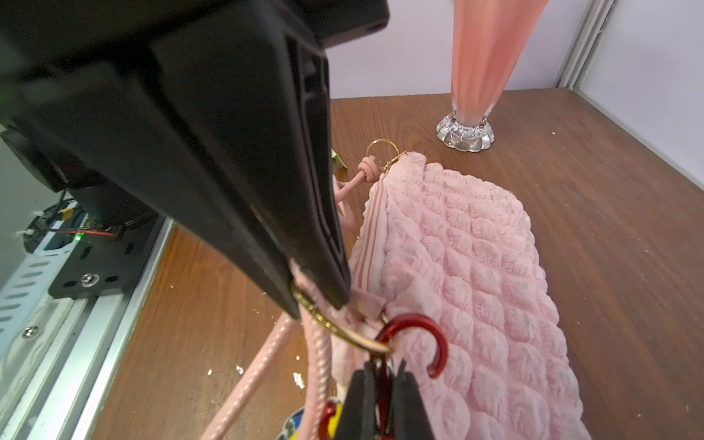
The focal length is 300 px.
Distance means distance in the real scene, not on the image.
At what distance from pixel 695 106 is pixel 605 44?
0.220 meters

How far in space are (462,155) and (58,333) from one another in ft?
1.745

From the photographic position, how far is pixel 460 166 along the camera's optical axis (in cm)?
45.5

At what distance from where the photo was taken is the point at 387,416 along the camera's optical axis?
7.3cm

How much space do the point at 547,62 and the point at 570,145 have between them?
233 mm

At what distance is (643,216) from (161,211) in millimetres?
543

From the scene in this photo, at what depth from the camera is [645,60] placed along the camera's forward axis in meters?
0.484

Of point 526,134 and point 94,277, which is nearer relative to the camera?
point 94,277

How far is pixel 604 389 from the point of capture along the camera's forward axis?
23.6 centimetres

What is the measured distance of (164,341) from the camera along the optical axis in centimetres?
28.6

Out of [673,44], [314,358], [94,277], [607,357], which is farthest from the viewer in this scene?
[673,44]

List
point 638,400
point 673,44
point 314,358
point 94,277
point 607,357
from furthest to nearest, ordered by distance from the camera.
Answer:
point 673,44 → point 94,277 → point 607,357 → point 638,400 → point 314,358

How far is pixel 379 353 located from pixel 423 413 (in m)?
0.026

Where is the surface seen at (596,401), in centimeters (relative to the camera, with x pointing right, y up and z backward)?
(19.9, -13.8, -23.1)

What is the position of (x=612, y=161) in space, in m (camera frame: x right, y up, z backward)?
(0.440, 0.092, -0.464)

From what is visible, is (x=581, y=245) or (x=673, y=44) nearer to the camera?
(x=581, y=245)

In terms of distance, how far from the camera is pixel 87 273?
0.324m

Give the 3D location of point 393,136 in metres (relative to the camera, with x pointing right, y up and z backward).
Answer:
(0.078, 0.142, -0.528)

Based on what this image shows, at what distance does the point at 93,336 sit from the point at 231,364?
13.9cm

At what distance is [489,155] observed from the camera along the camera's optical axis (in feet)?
1.573

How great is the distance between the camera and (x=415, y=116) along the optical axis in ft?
1.901

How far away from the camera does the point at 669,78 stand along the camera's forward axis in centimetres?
44.9

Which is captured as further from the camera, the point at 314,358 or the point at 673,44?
the point at 673,44
